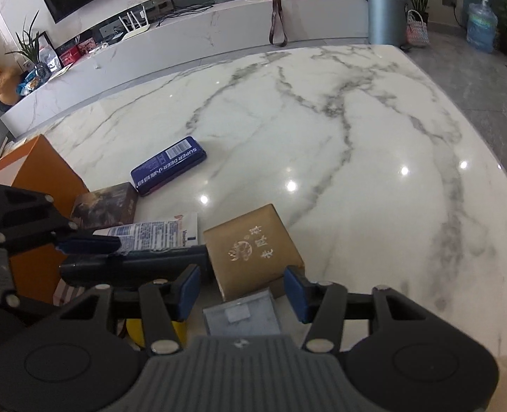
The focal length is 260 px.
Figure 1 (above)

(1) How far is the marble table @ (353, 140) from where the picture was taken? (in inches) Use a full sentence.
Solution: As far as I can tell, the marble table @ (353, 140) is 11.0 inches from the camera.
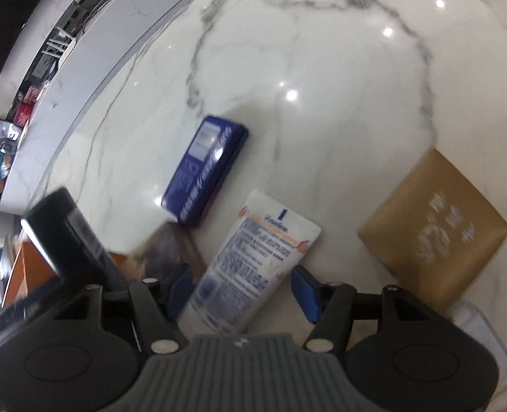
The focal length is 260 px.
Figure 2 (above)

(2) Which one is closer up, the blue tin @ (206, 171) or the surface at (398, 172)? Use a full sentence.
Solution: Comparing the blue tin @ (206, 171) with the surface at (398, 172), the nearer to the camera is the surface at (398, 172).
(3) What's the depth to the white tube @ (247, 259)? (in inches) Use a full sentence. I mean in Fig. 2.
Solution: Relative to the camera, the white tube @ (247, 259) sits at a depth of 6.1 inches.
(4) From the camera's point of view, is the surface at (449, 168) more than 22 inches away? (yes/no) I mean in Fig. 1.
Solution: no
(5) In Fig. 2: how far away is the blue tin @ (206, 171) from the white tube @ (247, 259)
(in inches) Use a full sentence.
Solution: The distance separating the white tube @ (247, 259) and the blue tin @ (206, 171) is roughly 3.1 inches.
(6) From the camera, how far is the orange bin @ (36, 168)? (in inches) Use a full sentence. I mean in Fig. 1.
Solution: The scene depth at the orange bin @ (36, 168) is 8.3 inches.
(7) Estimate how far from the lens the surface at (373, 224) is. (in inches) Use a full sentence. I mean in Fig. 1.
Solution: From the lens, the surface at (373, 224) is about 8.5 inches away.
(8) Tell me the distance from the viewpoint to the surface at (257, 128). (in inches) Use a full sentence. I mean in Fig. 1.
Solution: From the lens, the surface at (257, 128) is about 12.5 inches away.
